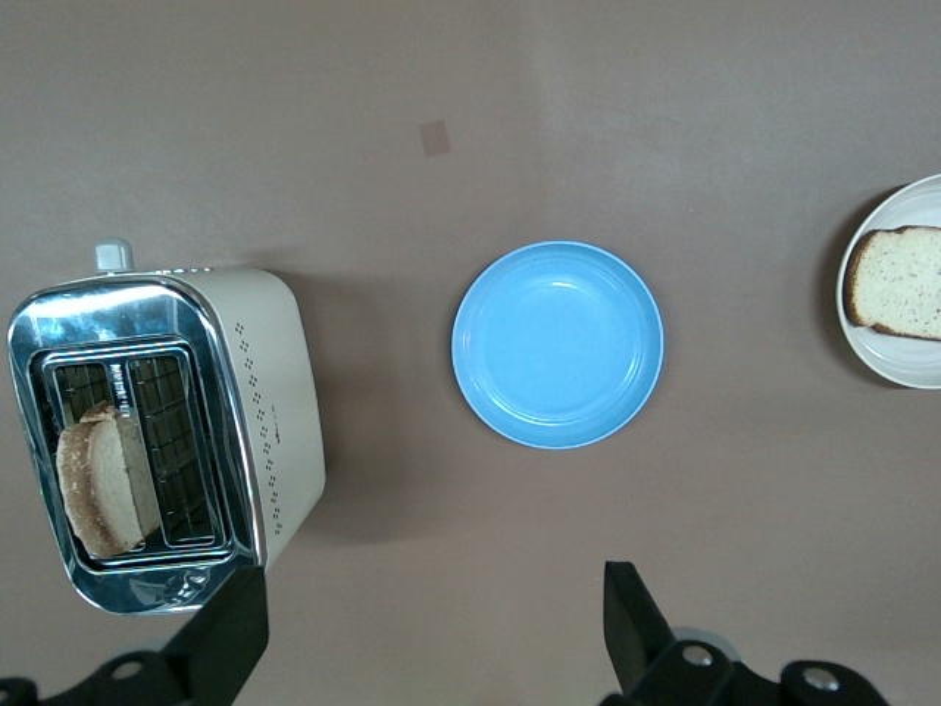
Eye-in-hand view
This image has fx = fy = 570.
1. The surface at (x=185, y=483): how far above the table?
The surface at (x=185, y=483) is 6.4 in above the table.
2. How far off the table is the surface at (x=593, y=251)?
Measured up from the table, the surface at (x=593, y=251) is at 0.8 in.
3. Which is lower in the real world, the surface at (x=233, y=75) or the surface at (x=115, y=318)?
Of the surface at (x=233, y=75) and the surface at (x=115, y=318), the surface at (x=233, y=75) is lower.
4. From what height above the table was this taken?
The lens's height over the table is 21.9 in.
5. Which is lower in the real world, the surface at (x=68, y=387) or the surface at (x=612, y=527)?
Of the surface at (x=68, y=387) and the surface at (x=612, y=527), the surface at (x=612, y=527) is lower.
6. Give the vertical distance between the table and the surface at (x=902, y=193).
Measured up from the table, the surface at (x=902, y=193) is at 1.0 in.
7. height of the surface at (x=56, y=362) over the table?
Measured up from the table, the surface at (x=56, y=362) is at 7.1 in.
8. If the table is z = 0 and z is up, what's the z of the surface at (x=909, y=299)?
Measured up from the table, the surface at (x=909, y=299) is at 0.8 in.
